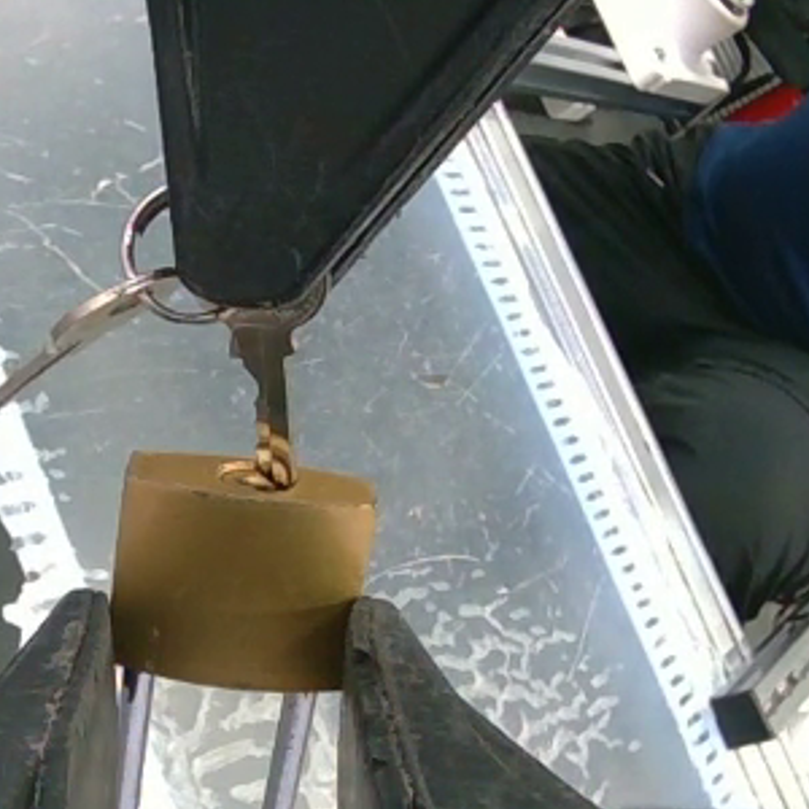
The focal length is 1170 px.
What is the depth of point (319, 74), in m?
0.107
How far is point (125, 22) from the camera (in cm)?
50.5
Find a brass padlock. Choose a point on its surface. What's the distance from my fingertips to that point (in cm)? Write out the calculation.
Where the fingertips would meet: pixel (214, 630), depth ≈ 14.9 cm
Brass padlock: pixel (238, 556), depth ≈ 13.3 cm
Ahead = object depth - fingertip depth = 13.3 - 14.9 = -1.6 cm
Right of the fingertips ≈ 0.3 cm
Down from the fingertips ≈ -1.0 cm
Straight-line distance = sqrt(ahead^2 + right^2 + down^2) = sqrt((-1.6)^2 + 0.3^2 + (-1.0)^2) = 1.9 cm
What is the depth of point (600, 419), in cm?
67.2
